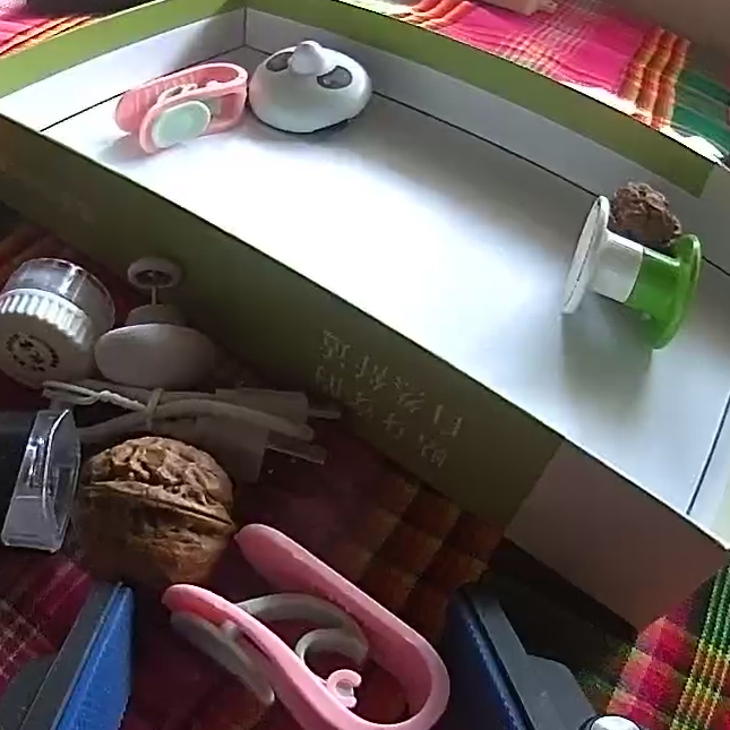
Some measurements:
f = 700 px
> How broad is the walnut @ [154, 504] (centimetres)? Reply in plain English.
Something like 2.8cm.
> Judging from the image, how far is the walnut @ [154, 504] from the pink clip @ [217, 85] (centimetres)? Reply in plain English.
My estimate is 16.2cm.
